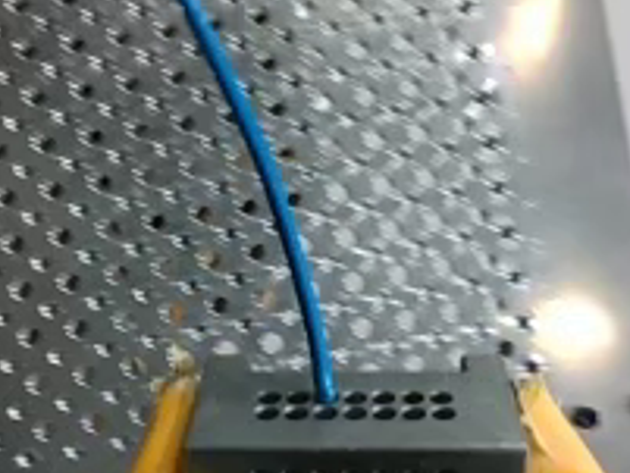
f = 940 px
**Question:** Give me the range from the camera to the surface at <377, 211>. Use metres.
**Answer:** It's roughly 0.41 m from the lens.

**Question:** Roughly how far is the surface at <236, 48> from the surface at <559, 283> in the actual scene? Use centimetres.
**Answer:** The distance is about 17 cm.

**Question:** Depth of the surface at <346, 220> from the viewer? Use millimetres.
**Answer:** Close to 409 mm.

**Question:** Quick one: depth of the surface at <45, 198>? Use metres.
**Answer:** 0.40 m.

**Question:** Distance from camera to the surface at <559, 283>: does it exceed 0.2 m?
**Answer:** yes

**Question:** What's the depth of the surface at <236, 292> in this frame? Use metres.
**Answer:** About 0.40 m.

